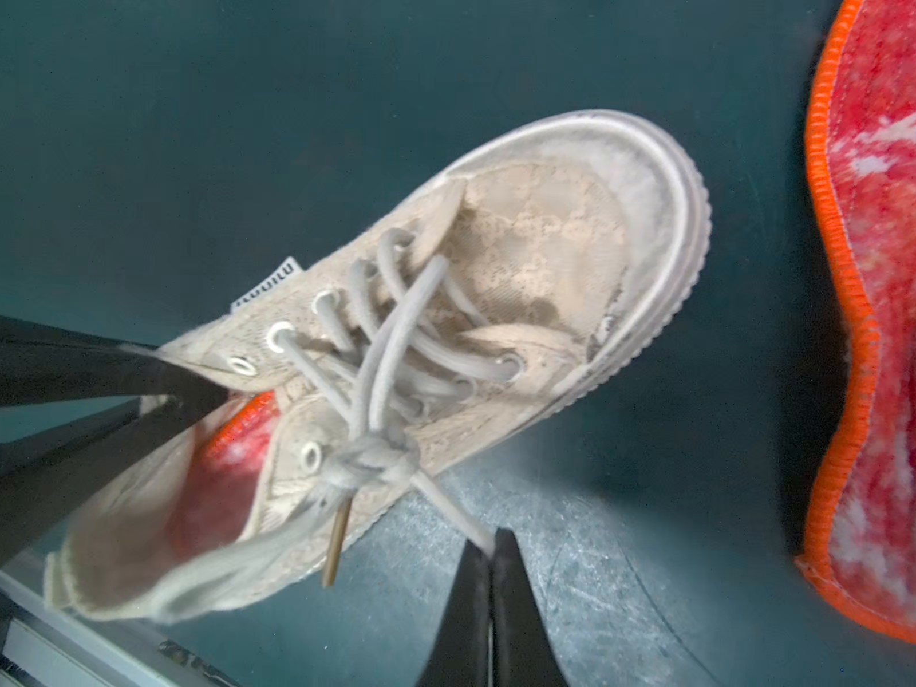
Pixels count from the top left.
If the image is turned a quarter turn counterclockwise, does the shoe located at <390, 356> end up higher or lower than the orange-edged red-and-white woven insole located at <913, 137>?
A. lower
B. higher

A

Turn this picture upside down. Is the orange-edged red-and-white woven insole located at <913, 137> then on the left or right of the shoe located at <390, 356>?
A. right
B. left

B

